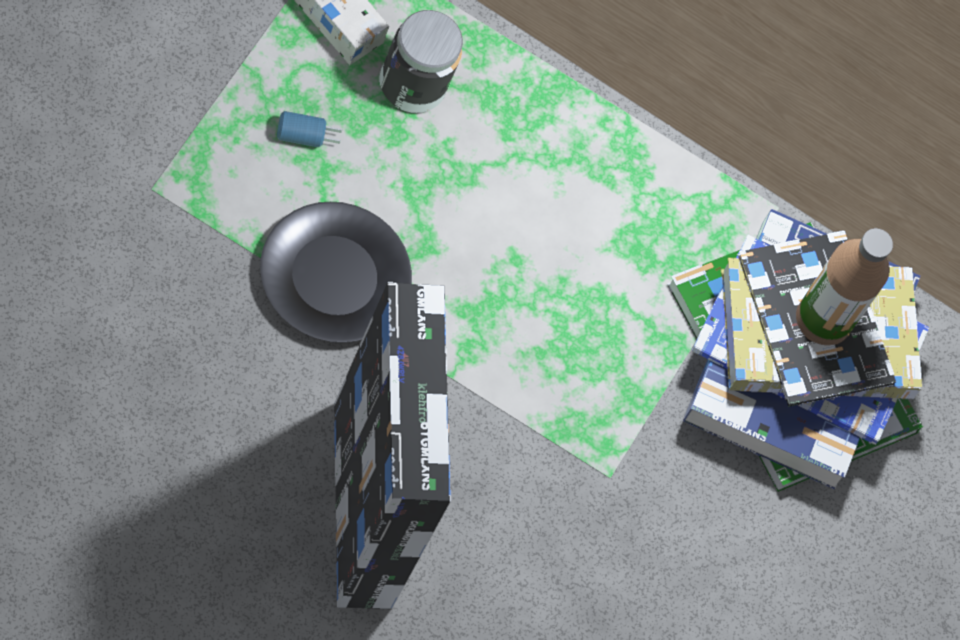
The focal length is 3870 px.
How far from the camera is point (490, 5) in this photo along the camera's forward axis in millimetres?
5112

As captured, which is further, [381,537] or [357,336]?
[357,336]

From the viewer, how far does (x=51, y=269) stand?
12.731 feet

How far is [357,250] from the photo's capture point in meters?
3.95

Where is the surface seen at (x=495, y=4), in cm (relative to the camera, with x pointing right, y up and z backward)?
(2.0, 41.7, -511.4)

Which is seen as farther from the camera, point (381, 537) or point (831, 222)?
point (831, 222)

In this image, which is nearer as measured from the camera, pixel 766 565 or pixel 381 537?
pixel 381 537

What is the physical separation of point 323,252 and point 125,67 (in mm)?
285

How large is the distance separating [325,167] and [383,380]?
0.44 m

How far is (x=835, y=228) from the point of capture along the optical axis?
16.677 feet

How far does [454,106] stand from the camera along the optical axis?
4.04 m

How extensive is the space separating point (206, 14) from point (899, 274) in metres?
0.77

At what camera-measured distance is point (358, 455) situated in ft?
12.21

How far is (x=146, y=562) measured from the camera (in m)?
3.78

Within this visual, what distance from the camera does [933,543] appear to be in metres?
3.96

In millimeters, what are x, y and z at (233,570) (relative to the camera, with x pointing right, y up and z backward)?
(-242, -246, -3792)

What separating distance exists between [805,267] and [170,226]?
2.120 feet

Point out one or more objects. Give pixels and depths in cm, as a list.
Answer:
- jar (421, 61): 393.6 cm
- book (786, 343): 389.4 cm
